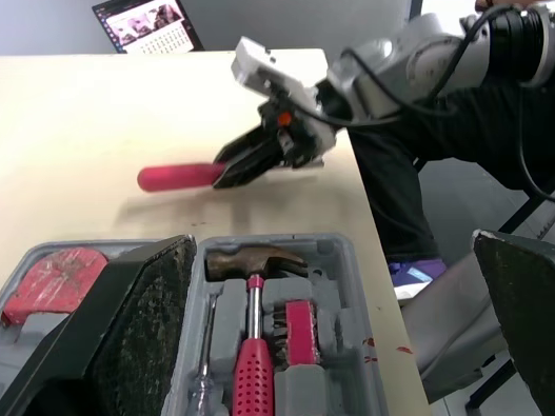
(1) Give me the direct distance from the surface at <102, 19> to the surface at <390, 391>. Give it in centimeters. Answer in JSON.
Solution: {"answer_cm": 88.5}
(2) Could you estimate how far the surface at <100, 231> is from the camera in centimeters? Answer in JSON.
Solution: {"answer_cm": 37.0}
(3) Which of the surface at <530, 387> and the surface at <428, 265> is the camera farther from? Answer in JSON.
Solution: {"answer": "surface at <428, 265>"}
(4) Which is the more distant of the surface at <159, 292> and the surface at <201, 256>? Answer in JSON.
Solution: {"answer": "surface at <201, 256>"}
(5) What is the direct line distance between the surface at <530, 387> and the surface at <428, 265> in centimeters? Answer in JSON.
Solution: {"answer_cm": 81.3}
